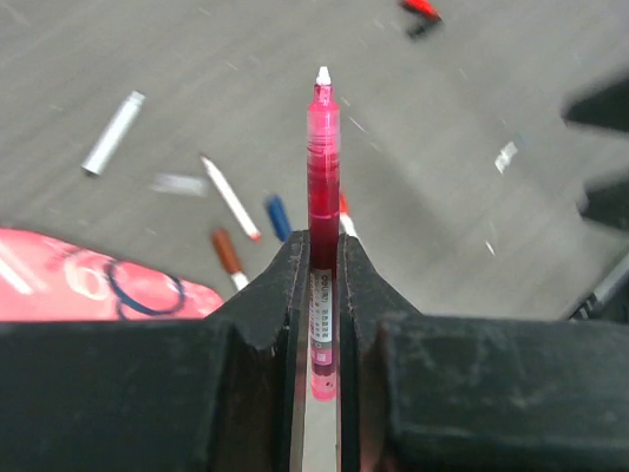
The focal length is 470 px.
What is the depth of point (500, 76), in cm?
46.6
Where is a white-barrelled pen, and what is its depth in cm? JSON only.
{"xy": [233, 201], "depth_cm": 39.7}
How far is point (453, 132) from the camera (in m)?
0.448
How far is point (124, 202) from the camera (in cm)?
38.8
